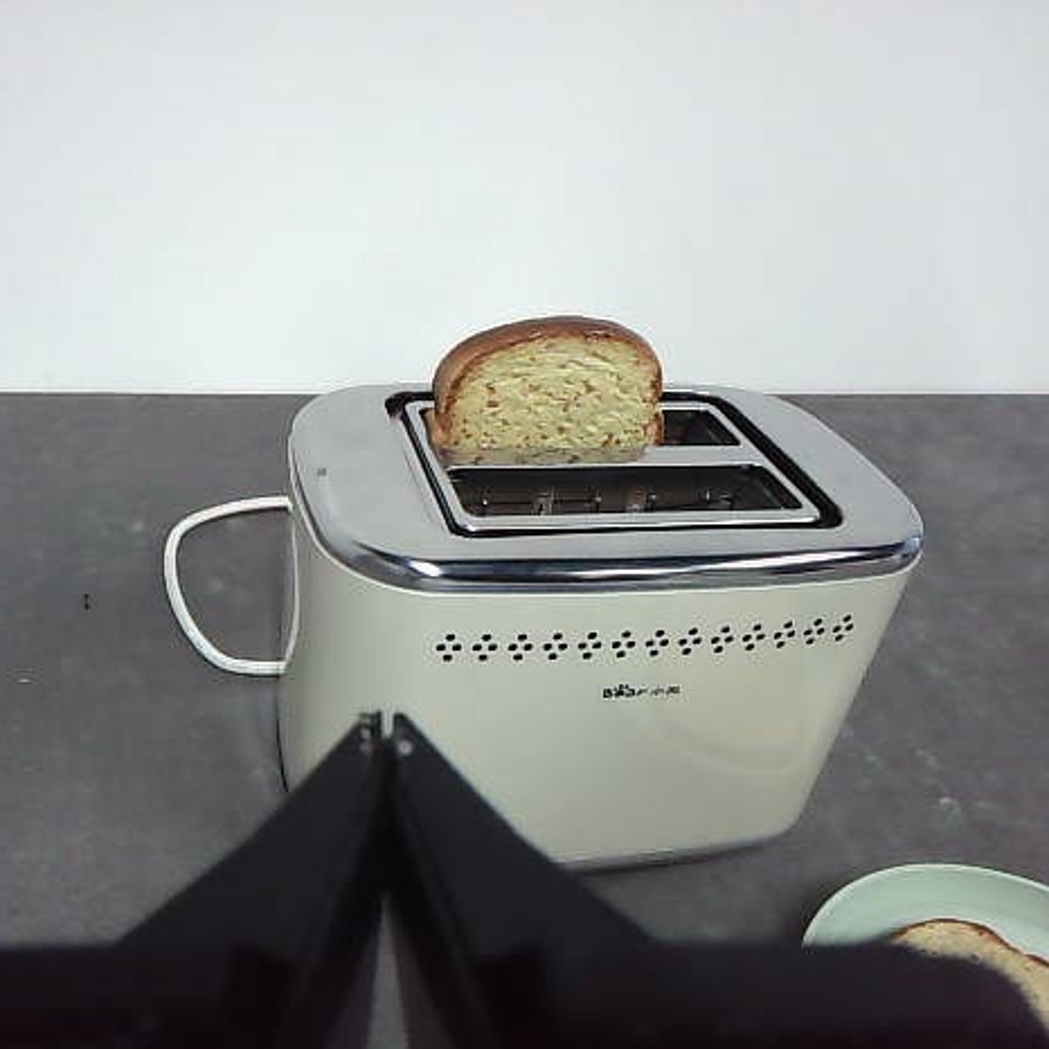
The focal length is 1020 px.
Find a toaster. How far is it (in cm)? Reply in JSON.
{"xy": [633, 642], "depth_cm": 38.1}
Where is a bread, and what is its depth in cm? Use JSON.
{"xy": [570, 383], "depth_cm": 43.8}
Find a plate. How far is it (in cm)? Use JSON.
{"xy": [1029, 912], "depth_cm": 46.3}
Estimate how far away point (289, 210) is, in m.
0.798
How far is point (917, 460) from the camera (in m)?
0.858
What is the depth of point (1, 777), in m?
0.498
